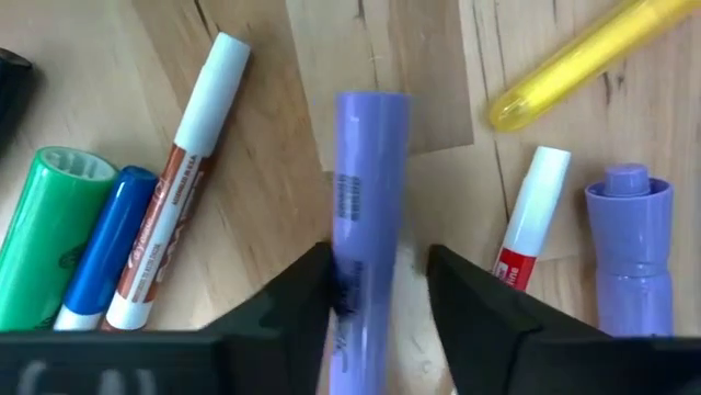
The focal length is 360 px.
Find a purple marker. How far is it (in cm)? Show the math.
Location: (367, 209)
Edge pixels: (332, 242), (396, 244)
Span in pixels = √((396 - 332)² + (244 - 242)²) = 64 px
Actual span ≈ 1.6 cm
Depth = focal length × actual span / span in pixels = 360 × 1.6 / 64 = 9.0 cm
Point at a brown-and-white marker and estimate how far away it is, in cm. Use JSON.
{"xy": [188, 175], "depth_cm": 9.0}
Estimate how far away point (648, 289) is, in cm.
8.8
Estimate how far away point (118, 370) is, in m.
0.035
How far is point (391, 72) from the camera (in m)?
0.088
